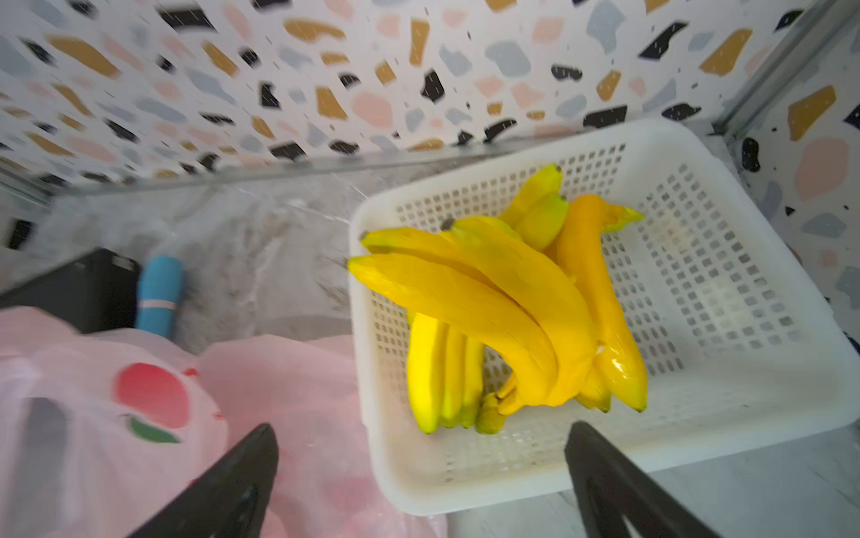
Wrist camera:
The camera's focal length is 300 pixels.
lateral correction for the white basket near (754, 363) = right
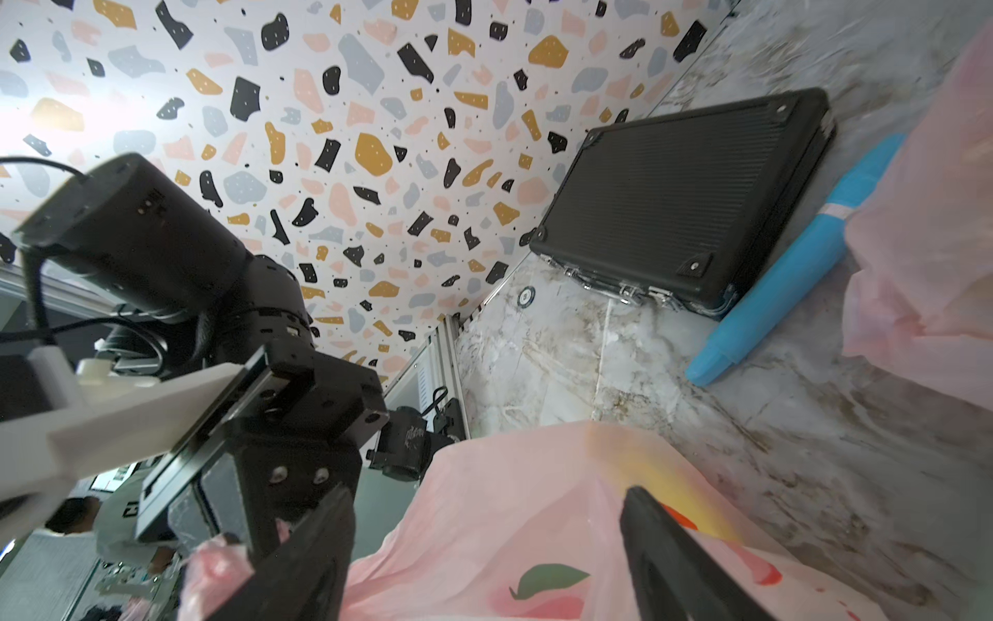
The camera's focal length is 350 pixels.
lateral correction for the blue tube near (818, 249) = right
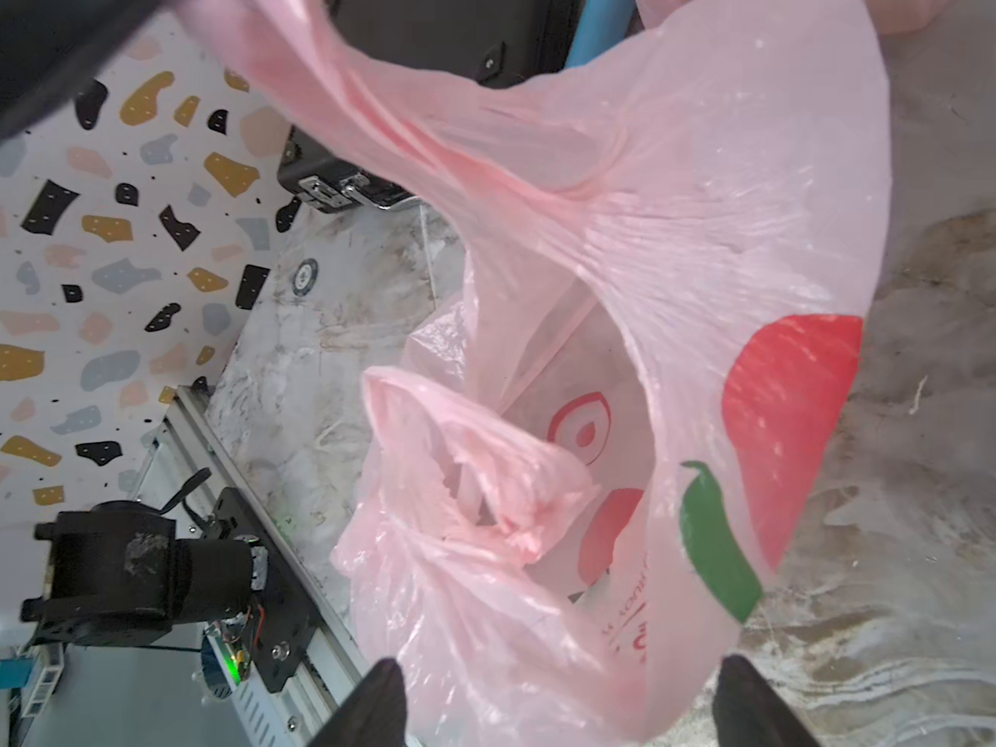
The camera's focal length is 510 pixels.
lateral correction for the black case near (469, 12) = left
